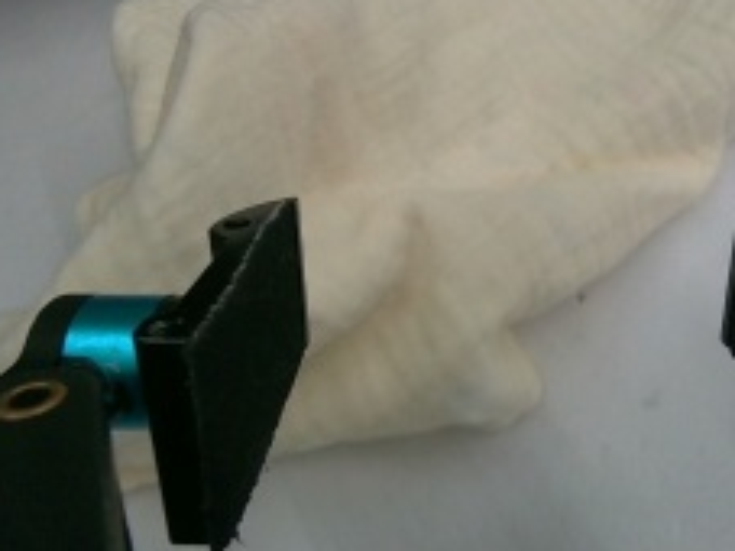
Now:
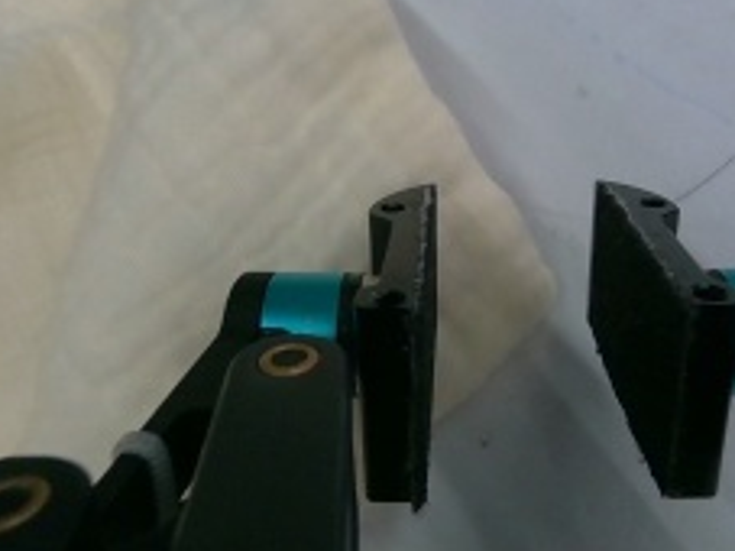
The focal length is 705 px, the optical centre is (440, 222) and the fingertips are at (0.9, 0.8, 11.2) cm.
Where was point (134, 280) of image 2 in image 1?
[455, 116]
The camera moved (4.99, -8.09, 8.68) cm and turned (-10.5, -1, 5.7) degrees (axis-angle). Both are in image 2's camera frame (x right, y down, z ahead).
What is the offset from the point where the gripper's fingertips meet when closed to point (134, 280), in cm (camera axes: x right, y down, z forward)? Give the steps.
Match in image 1: (455, 116)
Lens distortion: small
Without the rotation = (455, 116) rotated by (10.5, 1, -5.7) degrees = (451, -23)
Shift in x = 451 - 134 = 317 px
Pixels from centre = 451 - 440 = 11 px
Depth = (focal length × move right - pixels from centre × move ahead) / shift = (705 × 4.99 - 11 × 8.68) / 317 = (3517.95 - 95.48) / 317 = 3422.47 / 317 = 10.8 cm
Right of the camera = (x - centre x) × depth / focal length = (134 - 440) × 10.8 / 705 = -4.7 cm
Down from the camera = (y - centre y) × depth / focal length = (280 - 222) × 10.8 / 705 = 0.9 cm
From the fingertips = (right, down, depth) - fingertips = (-4.7, 0.9, 10.8) - (0.9, 0.8, 11.2) = (-5.6, 0.1, -0.4) cm
Between the fingers? no
